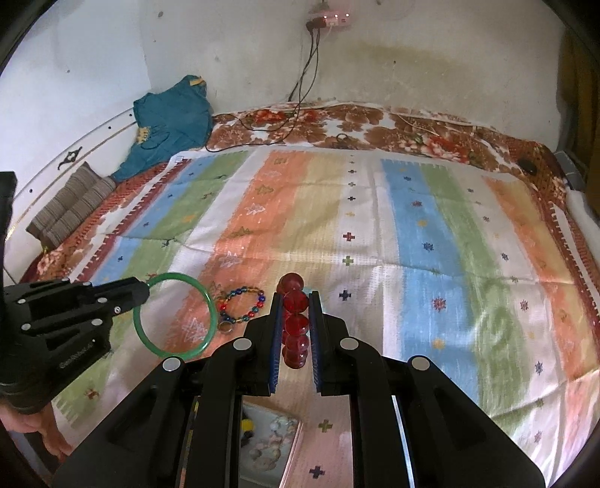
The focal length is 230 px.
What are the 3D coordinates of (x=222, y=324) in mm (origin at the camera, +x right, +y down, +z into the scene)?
(-104, 108, 289)

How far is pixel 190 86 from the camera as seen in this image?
812 mm

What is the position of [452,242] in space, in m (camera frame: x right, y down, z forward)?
(0.278, -0.006, 0.352)

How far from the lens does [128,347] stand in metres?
0.248

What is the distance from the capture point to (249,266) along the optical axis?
35.8cm

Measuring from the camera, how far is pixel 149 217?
1.587 ft

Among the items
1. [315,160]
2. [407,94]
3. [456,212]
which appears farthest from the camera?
[407,94]

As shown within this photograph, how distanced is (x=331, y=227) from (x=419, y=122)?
0.633 m

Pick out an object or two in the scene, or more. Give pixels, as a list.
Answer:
- multicoloured bead bracelet [242, 304]
- red bead bracelet [295, 323]

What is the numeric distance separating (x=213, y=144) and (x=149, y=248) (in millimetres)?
517

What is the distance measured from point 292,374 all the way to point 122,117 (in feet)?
4.134

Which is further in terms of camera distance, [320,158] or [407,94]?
[407,94]

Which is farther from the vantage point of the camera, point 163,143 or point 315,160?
point 163,143

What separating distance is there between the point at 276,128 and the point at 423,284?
71.7 centimetres

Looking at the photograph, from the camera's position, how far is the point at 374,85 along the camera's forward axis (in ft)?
2.315

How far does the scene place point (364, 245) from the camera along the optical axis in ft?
1.191

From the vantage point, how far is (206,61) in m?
0.748

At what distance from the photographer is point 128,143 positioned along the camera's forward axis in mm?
808
